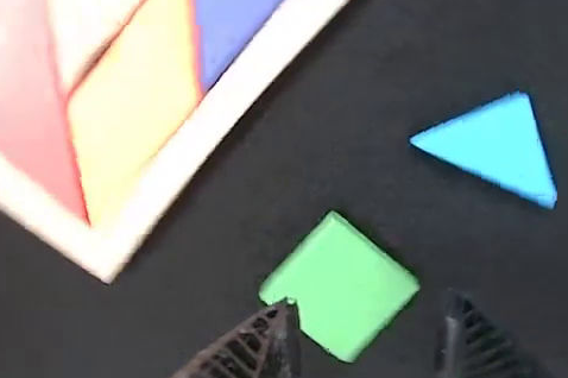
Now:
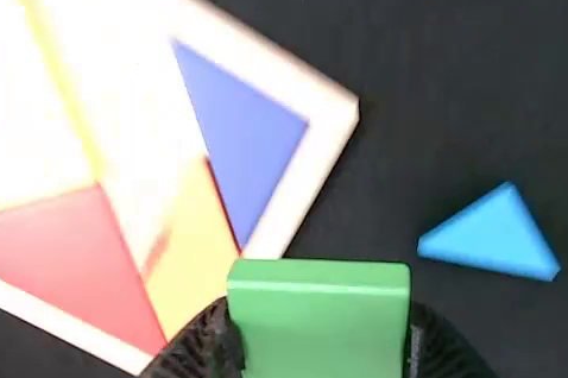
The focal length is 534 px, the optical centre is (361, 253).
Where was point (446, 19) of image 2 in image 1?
out of view
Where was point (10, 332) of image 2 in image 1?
out of view
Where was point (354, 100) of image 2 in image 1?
out of view
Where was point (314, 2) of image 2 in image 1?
out of view
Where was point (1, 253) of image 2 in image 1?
out of view
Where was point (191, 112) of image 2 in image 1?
out of view
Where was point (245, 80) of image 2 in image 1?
out of view
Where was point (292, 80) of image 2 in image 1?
out of view
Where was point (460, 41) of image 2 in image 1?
out of view
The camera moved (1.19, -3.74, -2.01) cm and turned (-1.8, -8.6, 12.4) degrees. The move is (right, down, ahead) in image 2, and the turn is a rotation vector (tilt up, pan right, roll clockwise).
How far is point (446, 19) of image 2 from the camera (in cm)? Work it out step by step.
Match in image 1: out of view, so can't triangulate
Depth ~ 14.9 cm
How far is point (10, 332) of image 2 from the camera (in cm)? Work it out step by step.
Match in image 1: out of view, so can't triangulate
Depth ~ 19.1 cm
